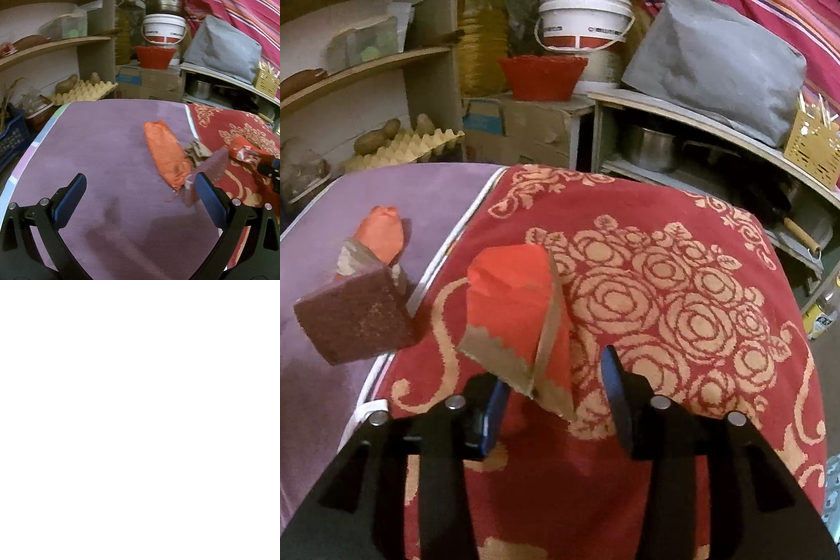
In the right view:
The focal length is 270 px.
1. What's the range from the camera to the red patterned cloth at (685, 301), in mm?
185 millimeters
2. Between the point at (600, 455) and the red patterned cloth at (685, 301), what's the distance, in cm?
12.6 centimeters
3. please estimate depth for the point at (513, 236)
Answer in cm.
22.6 centimeters
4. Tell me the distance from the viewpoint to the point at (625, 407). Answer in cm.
8.1 centimeters
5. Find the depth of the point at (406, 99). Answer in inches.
24.2 inches
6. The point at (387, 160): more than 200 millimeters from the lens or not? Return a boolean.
true
